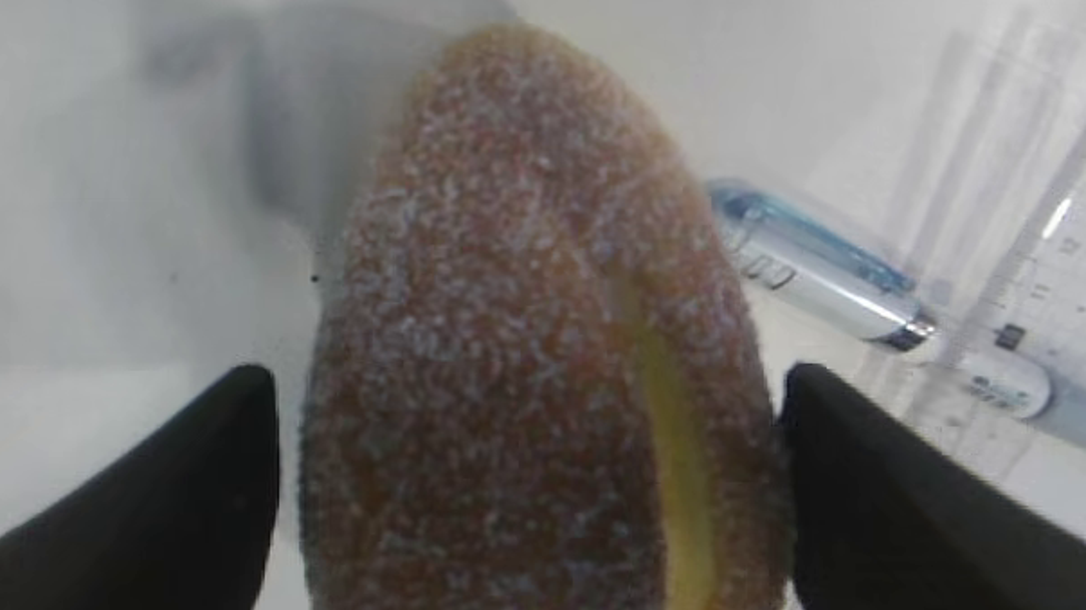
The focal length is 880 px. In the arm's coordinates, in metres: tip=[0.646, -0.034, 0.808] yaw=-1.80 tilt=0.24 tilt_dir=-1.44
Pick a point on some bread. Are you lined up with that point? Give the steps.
Bread: at (543, 472)
Going straight down, the gripper lands at: (527, 428)
Offset right in the image: about -0.003 m
Offset up in the image: about 0.010 m (as if seen from straight overhead; perspective puts the point's pixel below the landing spot)
Image right, in the arm's axes = (cos(yaw), sin(yaw)) = (cos(-1.80), sin(-1.80)) = (-0.227, -0.974)
Image up, in the arm's axes = (-sin(yaw), cos(yaw)) = (0.974, -0.227)
Move = offset right * image right + offset up * image up = -0.003 * (-0.227, -0.974) + 0.010 * (0.974, -0.227) = (0.010, 0.001) m
New position = tip + move = (0.646, -0.034) + (0.010, 0.001) = (0.656, -0.033) m
Length of the move = sqrt(0.010^2 + 0.001^2) = 0.010 m
Lined up (within 0.02 m)? 0.010 < 0.02, so yes
